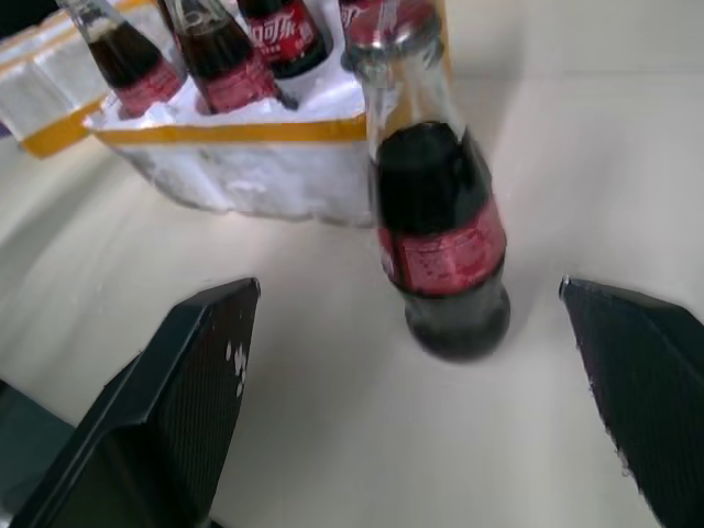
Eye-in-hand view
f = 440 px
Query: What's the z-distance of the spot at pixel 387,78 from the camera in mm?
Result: Approx. 135 mm.
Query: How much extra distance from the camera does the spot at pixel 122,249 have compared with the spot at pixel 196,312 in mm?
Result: Approx. 323 mm.
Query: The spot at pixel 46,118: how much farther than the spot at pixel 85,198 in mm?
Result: Approx. 71 mm.
